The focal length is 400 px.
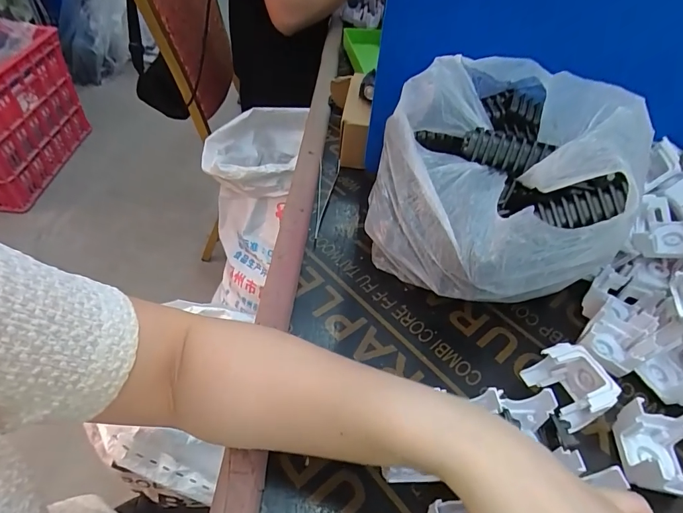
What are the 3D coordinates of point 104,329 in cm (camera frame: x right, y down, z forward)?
(-13.9, 4.3, 23.5)

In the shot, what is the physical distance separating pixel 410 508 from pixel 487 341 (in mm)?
162

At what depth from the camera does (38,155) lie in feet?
4.62

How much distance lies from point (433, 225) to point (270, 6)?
0.77 metres

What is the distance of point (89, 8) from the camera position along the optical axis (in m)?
1.83

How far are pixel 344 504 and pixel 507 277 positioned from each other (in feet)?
0.65

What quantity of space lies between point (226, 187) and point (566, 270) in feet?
2.49

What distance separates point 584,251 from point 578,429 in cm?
14.4

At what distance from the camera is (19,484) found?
22.5 cm

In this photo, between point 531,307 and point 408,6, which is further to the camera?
point 408,6

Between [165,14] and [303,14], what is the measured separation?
0.970 feet

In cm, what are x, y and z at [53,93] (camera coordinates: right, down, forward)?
(-105.7, -59.8, 146.7)

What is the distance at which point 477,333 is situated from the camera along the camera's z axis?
376mm

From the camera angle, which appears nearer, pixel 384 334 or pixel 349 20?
pixel 384 334

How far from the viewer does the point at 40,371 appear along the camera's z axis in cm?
20.9

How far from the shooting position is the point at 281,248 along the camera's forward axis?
416 mm

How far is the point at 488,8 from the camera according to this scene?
1.716 feet

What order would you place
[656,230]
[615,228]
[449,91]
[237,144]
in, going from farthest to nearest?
[237,144]
[656,230]
[449,91]
[615,228]

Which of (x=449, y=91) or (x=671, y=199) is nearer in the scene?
(x=449, y=91)

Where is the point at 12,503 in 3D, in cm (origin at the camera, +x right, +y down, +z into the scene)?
(-18.1, 13.6, 22.0)

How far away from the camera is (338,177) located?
1.698ft

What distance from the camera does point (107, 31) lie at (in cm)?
187.4

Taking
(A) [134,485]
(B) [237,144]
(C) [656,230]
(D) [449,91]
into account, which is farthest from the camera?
(B) [237,144]
